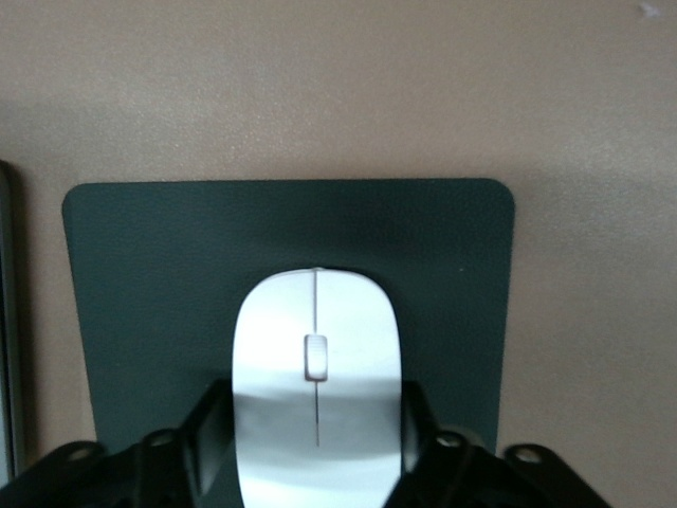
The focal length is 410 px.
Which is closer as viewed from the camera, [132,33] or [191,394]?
[132,33]

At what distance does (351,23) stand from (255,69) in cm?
3.5

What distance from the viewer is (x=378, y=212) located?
142 mm

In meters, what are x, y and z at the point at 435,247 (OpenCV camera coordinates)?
(0.033, -0.004, 0.145)

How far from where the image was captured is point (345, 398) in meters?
0.14

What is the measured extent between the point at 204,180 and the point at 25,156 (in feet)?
0.20

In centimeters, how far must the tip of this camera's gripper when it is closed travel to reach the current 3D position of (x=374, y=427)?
3.3

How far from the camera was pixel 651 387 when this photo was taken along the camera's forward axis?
0.508ft

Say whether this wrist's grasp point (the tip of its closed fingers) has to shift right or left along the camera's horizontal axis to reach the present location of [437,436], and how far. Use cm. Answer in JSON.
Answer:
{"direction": "right", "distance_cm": 3.8}

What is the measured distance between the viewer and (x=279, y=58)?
13.4 cm

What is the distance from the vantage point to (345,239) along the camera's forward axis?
5.68 inches

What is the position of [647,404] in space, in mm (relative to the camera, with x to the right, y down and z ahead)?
(118, 56, 156)

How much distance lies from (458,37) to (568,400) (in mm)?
138

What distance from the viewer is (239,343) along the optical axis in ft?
0.46

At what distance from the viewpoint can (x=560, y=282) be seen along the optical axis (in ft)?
0.48

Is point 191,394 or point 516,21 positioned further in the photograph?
point 191,394

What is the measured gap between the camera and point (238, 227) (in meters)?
0.14

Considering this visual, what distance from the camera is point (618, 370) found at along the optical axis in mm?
154

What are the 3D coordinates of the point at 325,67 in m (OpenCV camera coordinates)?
(-0.005, -0.063, 0.134)

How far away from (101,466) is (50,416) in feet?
0.25

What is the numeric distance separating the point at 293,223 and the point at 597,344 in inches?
4.75

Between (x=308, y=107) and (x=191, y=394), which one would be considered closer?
(x=308, y=107)

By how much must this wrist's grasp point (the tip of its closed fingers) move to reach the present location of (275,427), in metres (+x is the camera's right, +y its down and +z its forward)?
(-0.012, -0.005, -0.025)

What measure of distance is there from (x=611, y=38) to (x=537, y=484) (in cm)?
13.6
